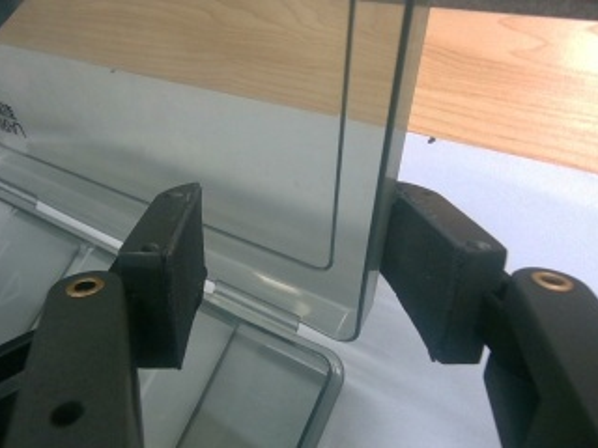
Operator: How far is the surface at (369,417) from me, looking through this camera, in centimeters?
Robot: 14.3 cm
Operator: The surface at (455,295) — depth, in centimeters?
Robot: 8.1 cm
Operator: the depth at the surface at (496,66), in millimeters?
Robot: 216 mm
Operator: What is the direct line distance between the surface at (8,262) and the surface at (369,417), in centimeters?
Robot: 15.9 cm
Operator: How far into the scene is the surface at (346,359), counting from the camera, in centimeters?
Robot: 15.3 cm
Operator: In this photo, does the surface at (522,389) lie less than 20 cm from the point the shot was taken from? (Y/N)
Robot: Y
